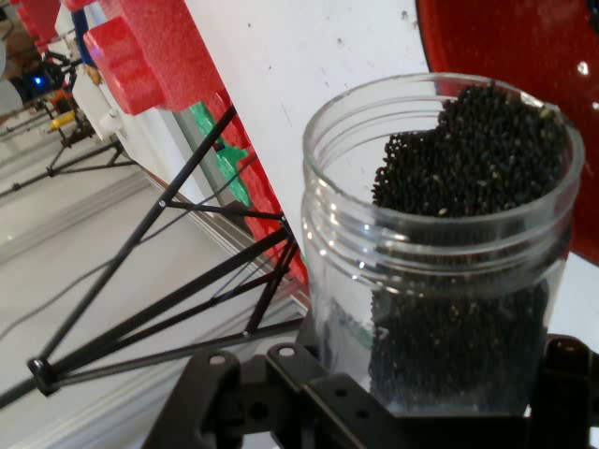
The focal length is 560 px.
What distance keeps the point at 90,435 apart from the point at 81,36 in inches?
32.37

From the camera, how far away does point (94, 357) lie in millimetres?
863

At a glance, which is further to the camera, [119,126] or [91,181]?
[91,181]

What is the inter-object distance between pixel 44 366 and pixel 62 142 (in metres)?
2.767

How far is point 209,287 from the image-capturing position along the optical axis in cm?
130.8

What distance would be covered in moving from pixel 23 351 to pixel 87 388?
2.413ft

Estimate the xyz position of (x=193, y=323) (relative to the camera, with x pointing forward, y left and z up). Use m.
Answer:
(1.207, 0.227, -0.211)

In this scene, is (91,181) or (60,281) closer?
(60,281)

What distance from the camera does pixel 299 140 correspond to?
1.889ft

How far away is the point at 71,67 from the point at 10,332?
0.930 metres

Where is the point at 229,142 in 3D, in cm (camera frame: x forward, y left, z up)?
(102.7, 12.8, 14.8)

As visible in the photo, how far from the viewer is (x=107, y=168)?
2.876 meters

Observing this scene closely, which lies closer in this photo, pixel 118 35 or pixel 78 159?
pixel 118 35

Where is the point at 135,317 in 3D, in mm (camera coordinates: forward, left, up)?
(861, 249, -142)

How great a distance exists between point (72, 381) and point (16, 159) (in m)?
3.069

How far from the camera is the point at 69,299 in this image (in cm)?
193.4

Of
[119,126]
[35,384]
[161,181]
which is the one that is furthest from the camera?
[161,181]

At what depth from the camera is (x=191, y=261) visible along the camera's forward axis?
172.6cm

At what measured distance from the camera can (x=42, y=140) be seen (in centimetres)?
362.2

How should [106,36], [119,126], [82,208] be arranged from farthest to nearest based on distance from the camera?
[82,208] > [119,126] > [106,36]

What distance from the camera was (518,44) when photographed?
0.223 metres

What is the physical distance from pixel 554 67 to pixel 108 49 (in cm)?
61.9

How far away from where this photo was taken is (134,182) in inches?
106.29
